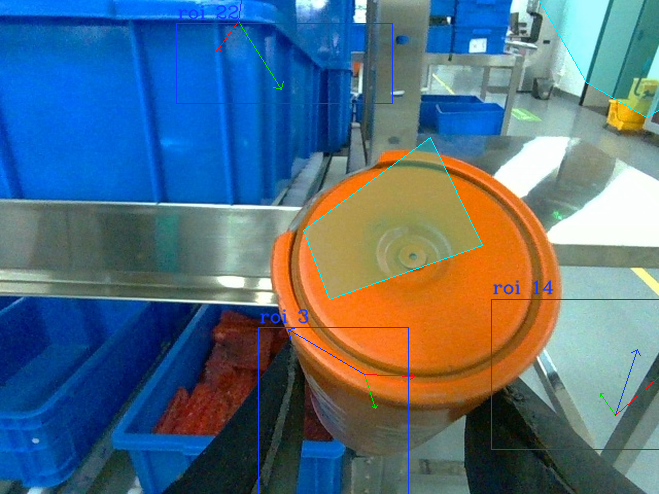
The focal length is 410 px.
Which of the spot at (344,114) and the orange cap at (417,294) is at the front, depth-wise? The orange cap at (417,294).
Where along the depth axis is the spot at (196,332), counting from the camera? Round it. 90 centimetres.
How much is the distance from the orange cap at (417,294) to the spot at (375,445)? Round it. 5 centimetres.
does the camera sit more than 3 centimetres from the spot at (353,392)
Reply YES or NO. YES.
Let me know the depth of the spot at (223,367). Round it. 87 centimetres.
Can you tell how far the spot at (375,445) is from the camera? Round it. 9 centimetres.
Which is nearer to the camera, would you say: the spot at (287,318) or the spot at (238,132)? The spot at (287,318).
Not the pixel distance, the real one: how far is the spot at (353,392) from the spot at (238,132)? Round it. 32 centimetres.
